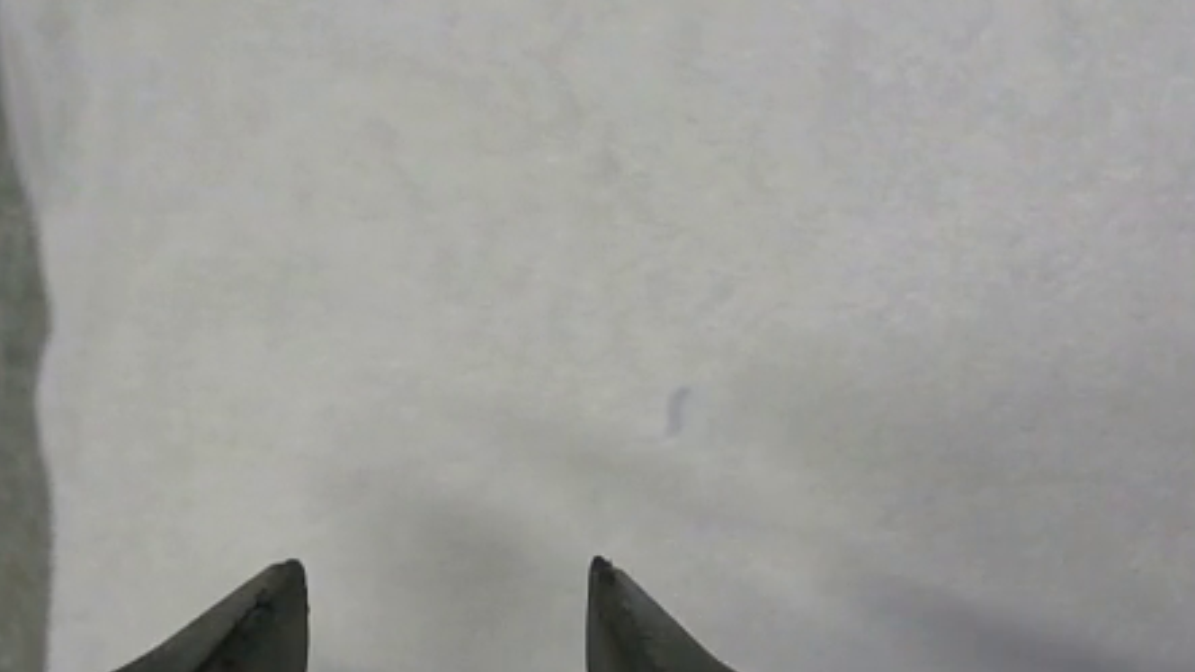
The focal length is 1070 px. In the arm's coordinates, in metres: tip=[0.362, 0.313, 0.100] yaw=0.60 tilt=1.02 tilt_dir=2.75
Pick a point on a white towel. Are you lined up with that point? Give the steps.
White towel: pixel (791, 217)
Spot straight below the gripper: (722, 531)
Error right in the picture ≈ 0.013 m
Error up in the picture ≈ 0.059 m
Picture right, in the arm's axes = (cos(yaw), sin(yaw)) = (cos(0.60), sin(0.60)) = (0.825, 0.565)
Picture up, in the arm's axes = (-sin(yaw), cos(yaw)) = (-0.565, 0.825)
Move = error right · picture right + error up · picture up = 0.013 · (0.825, 0.565) + 0.059 · (-0.565, 0.825) = (-0.023, 0.056) m
New position = tip + move = (0.362, 0.313) + (-0.023, 0.056) = (0.339, 0.369) m
Length of the move = √((-0.023)² + 0.056²) = 0.061 m
Lined up (within 0.02 m)? 0.061 ≥ 0.02, so no
